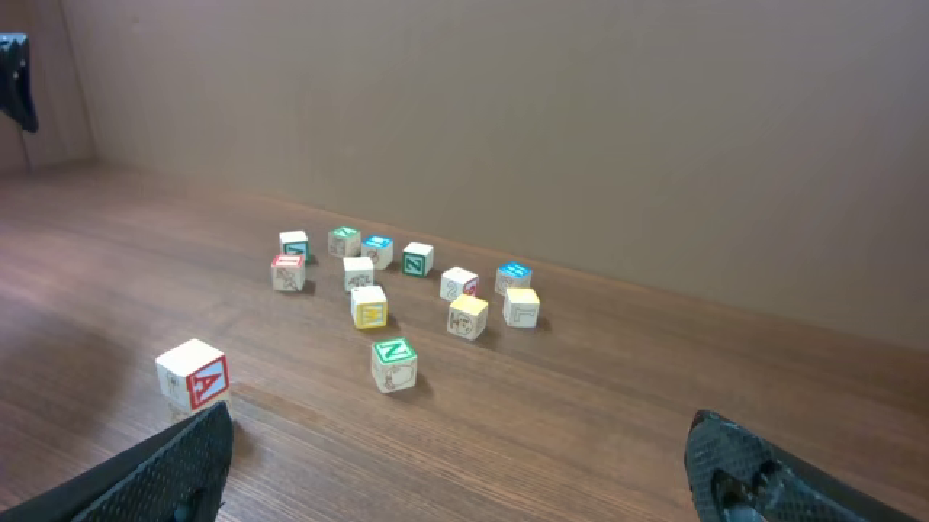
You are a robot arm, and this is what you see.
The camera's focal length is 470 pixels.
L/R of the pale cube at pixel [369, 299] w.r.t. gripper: left
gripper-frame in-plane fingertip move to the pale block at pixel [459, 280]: 0.004 m left / 0.161 m down
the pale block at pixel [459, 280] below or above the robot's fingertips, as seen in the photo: above
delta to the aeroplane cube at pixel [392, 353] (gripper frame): 0.056 m left / 0.154 m down / 0.241 m forward
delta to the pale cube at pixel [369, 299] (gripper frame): 0.089 m left / 0.151 m down / 0.323 m forward
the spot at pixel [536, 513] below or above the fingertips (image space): below
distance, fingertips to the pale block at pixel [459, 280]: 0.416 m
